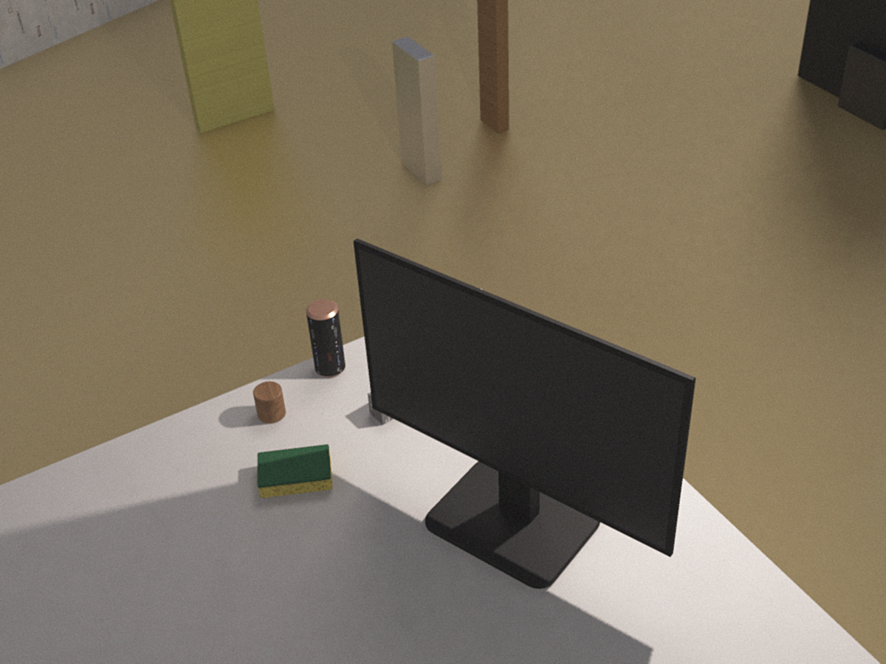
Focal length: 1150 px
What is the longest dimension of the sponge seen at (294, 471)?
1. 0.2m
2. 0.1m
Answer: 2. 0.1m
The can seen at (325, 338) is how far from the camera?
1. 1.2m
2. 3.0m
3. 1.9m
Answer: 3. 1.9m
